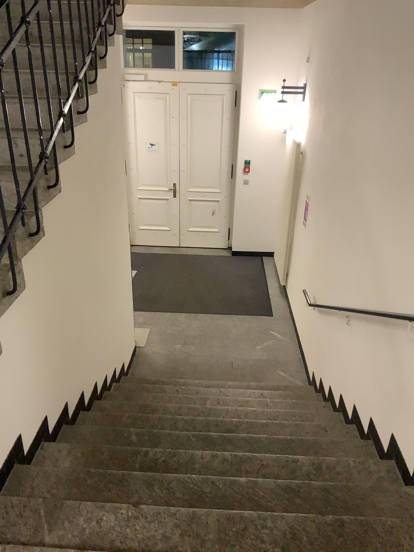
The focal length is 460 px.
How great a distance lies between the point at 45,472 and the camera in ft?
7.13

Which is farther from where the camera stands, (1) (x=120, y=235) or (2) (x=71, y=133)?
(1) (x=120, y=235)

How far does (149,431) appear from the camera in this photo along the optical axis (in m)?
2.83

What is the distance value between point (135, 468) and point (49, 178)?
4.96ft

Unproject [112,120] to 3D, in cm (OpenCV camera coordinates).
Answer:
(-79, -125, 384)

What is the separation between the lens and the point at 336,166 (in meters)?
3.94

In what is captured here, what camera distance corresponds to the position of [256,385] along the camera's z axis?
430cm

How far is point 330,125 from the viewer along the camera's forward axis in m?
4.18

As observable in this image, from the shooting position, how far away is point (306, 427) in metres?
3.05

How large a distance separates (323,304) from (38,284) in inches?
98.7

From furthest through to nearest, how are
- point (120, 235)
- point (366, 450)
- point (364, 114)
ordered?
point (120, 235) > point (364, 114) > point (366, 450)

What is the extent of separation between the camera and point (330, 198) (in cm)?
413

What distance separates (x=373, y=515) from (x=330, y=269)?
7.61ft

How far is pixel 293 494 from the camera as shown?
210 cm

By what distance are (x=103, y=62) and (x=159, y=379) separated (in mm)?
2817

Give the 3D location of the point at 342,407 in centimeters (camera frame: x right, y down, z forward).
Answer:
(103, 104, 345)

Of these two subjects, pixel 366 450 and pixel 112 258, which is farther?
pixel 112 258

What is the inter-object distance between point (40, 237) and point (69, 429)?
1251 millimetres

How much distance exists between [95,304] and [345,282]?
1912 mm

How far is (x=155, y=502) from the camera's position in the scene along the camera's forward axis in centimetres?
190

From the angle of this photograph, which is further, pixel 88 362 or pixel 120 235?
pixel 120 235

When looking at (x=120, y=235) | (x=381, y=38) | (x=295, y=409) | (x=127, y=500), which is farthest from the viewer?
(x=120, y=235)

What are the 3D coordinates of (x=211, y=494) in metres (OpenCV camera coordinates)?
(0.02, 1.00, 2.05)
